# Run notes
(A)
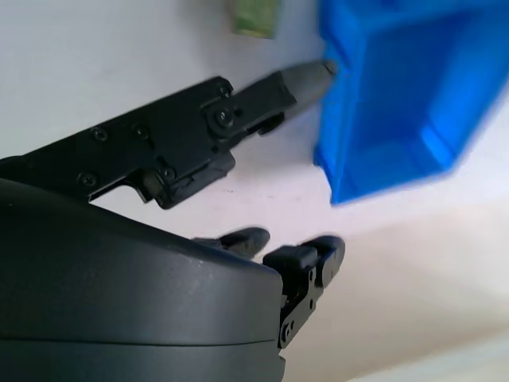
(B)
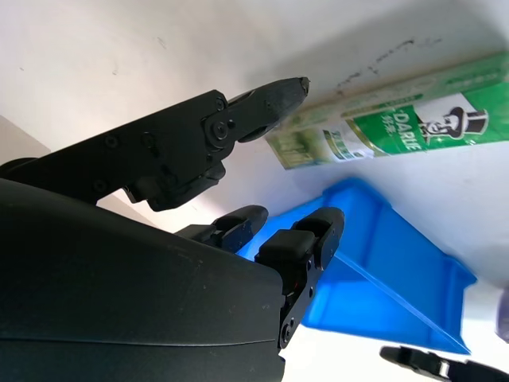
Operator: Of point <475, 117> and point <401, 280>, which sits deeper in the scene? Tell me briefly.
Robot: Farther: point <401, 280>
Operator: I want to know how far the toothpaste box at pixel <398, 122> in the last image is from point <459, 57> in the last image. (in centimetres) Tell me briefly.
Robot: ~4.2 centimeters
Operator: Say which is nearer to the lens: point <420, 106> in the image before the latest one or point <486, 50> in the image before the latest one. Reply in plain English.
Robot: Should be point <486, 50> in the image before the latest one.
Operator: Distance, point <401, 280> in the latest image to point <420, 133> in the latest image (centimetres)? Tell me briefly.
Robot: Close to 12.6 centimeters.
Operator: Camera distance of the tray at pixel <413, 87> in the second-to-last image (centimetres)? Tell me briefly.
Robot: Depth: 35.2 centimeters.
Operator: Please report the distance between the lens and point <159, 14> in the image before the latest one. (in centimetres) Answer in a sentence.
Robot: It's 23.8 centimeters away.
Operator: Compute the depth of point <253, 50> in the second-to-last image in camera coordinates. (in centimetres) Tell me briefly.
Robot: Approximately 27.5 centimeters.
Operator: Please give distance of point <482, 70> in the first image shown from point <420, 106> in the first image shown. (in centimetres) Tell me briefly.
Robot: Best guess: 8.5 centimeters.
